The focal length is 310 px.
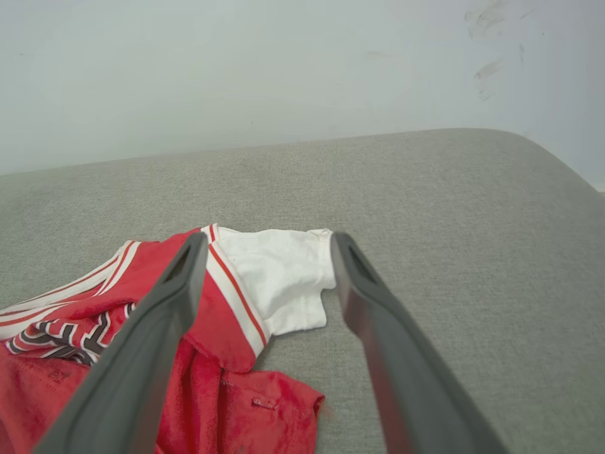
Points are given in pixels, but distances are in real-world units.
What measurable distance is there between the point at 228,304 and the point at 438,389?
0.166 m

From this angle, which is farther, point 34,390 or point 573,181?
point 573,181

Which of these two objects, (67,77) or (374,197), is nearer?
(374,197)

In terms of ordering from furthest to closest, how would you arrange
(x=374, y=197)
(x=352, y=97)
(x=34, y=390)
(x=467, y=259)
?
(x=352, y=97), (x=374, y=197), (x=467, y=259), (x=34, y=390)

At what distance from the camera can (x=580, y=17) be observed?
52.1 cm

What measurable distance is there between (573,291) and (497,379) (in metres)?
0.106

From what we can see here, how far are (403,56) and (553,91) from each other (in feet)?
0.960

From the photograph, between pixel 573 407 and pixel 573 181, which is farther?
pixel 573 181

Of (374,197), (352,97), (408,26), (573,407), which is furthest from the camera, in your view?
(352,97)

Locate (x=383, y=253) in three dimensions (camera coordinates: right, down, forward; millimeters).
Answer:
(71, 23, 286)

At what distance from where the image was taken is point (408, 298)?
25.4cm

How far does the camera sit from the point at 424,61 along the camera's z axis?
0.557 meters

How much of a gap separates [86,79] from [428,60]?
634 millimetres

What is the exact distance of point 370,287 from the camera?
3.44 inches

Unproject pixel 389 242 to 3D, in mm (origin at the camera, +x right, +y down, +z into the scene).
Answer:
(79, 14, 295)

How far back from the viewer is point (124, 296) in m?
0.204

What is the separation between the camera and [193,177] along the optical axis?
397 millimetres

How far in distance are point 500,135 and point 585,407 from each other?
14.40 inches

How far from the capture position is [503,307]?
24.9cm

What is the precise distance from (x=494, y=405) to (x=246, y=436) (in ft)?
0.509

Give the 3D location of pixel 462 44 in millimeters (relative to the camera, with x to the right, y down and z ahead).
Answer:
(270, -310, 542)

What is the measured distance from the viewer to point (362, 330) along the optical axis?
0.084m

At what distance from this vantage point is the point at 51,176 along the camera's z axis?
17.86 inches
